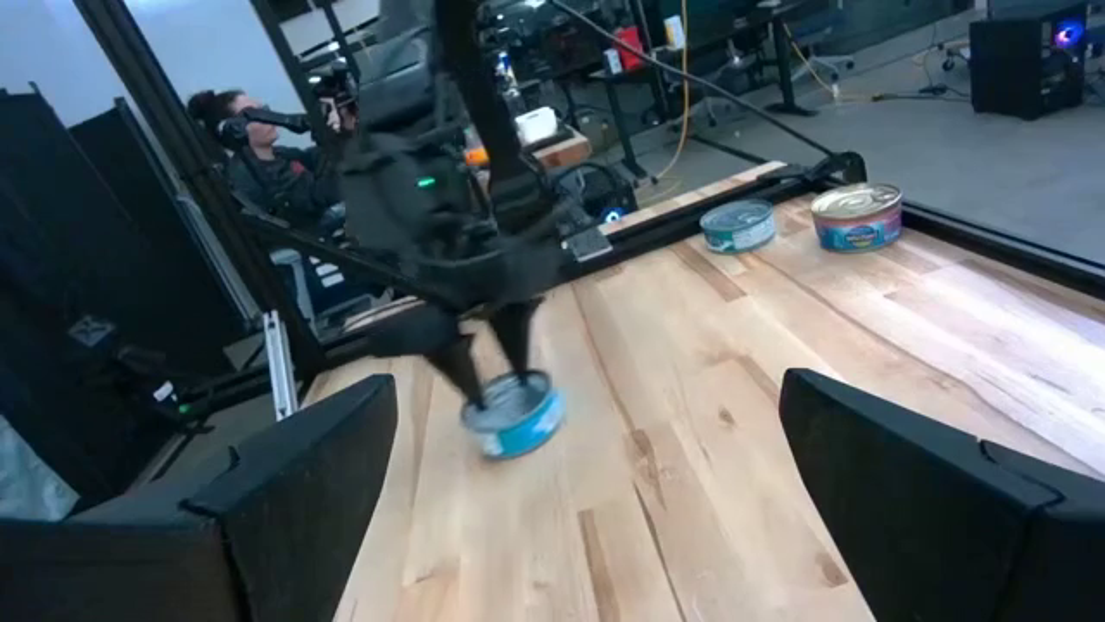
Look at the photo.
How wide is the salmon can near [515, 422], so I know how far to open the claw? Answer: about 0.075 m
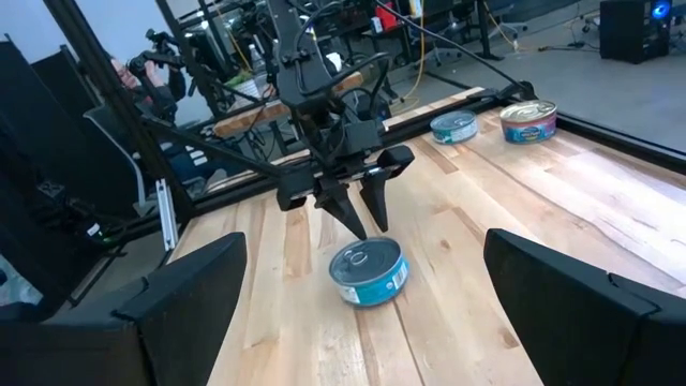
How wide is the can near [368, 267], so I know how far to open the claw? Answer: about 0.078 m
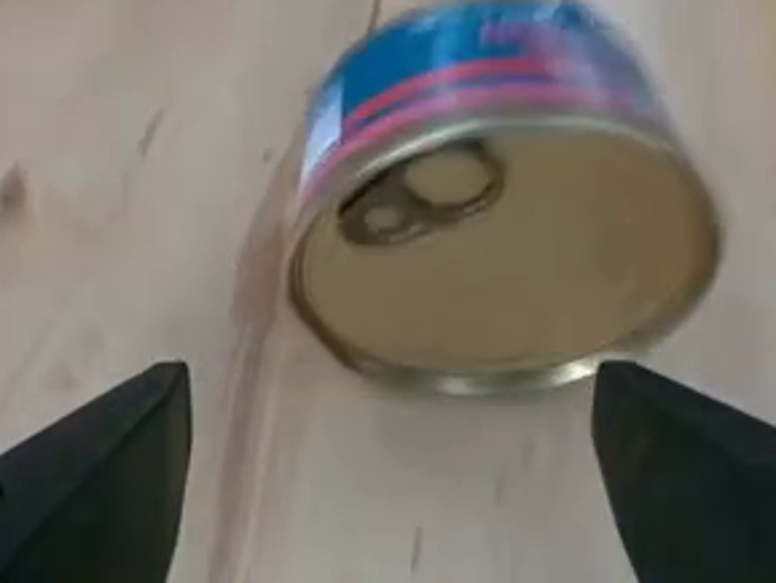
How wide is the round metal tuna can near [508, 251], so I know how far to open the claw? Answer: about 0.080 m
